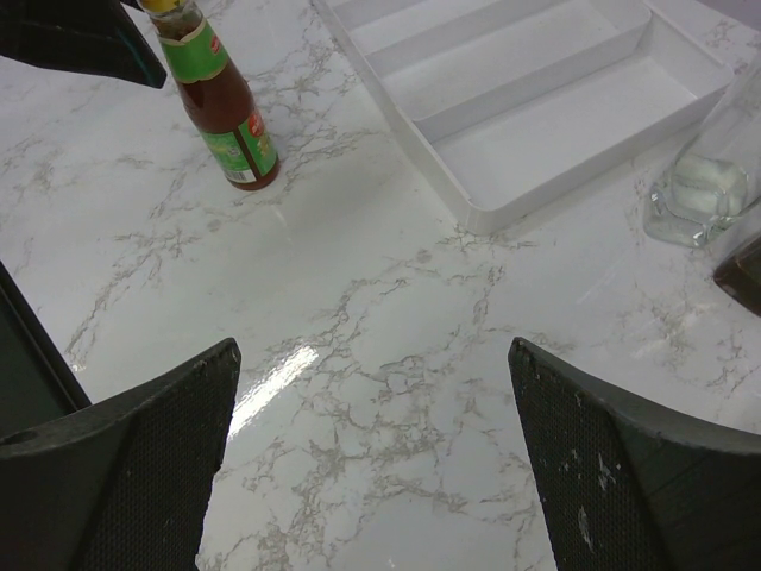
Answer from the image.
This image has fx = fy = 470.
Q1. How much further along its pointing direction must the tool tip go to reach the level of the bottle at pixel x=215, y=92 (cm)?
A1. 24.5 cm

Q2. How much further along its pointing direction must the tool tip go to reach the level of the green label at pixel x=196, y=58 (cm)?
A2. 23.7 cm

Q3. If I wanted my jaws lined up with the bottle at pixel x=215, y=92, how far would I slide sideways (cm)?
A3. left by 11.5 cm

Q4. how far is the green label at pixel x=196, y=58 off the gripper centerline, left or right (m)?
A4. left by 0.119 m

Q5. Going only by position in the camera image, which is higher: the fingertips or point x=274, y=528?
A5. the fingertips

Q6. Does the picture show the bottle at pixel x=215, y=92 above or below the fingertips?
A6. above

